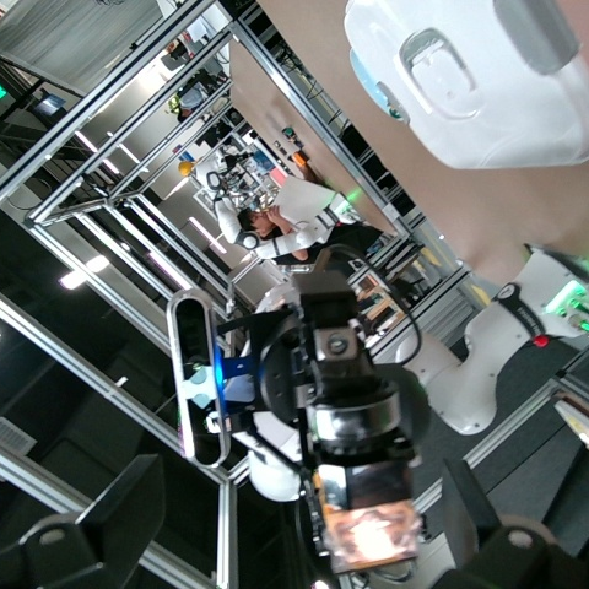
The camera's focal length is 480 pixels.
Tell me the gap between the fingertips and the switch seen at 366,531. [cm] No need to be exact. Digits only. 13
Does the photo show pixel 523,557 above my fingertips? no
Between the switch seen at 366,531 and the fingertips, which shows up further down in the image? the switch seen at 366,531
